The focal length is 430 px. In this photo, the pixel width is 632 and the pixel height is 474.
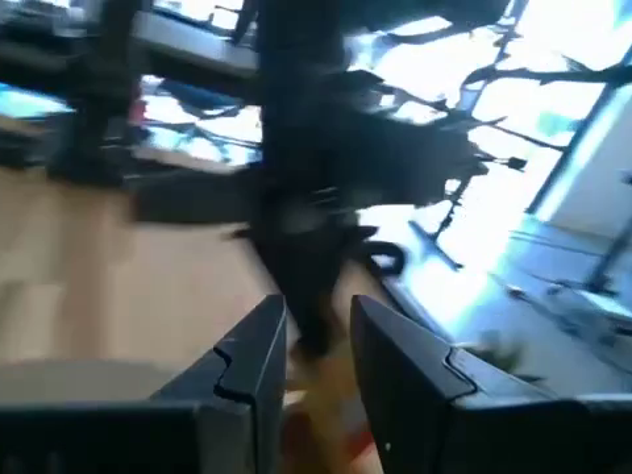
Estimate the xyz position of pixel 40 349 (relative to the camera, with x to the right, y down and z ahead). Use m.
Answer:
(-0.197, 0.081, 0.288)

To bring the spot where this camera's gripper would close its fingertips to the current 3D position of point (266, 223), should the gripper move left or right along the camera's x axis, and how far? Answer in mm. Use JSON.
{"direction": "left", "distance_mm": 25}

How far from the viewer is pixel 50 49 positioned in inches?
26.46

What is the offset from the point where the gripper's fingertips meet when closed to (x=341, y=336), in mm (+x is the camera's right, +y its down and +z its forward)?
(12, 36, 127)

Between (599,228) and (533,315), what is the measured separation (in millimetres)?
1642

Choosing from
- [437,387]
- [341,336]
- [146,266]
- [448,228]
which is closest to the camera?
[437,387]

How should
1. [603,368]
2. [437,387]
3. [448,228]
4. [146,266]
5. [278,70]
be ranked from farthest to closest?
[448,228] > [603,368] > [146,266] > [278,70] > [437,387]

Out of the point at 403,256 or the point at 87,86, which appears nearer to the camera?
the point at 87,86

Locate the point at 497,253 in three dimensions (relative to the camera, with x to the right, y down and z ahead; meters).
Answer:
(1.602, 0.146, 3.912)

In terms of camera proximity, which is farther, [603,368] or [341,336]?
[603,368]

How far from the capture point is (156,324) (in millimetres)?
354

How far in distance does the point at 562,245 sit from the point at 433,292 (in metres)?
2.15

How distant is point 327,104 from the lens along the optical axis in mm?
191

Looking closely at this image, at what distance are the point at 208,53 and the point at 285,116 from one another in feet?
2.66

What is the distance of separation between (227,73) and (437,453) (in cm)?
93.4

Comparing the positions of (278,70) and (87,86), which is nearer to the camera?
(278,70)

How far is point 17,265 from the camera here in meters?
0.35

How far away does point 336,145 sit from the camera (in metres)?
0.19

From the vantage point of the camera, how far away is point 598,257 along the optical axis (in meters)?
4.02

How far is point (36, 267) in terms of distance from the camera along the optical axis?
0.35m

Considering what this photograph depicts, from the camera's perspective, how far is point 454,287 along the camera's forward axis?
296.5 centimetres

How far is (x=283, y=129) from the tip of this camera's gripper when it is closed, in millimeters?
108

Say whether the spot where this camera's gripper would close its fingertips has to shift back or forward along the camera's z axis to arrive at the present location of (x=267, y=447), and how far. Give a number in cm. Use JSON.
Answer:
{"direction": "back", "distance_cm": 3.7}

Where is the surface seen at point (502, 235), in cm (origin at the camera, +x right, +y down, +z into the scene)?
(175.1, -1.9, 415.8)

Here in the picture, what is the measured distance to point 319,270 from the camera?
21.6 centimetres

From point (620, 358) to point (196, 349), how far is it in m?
3.30

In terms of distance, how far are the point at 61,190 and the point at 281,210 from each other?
1.332 feet
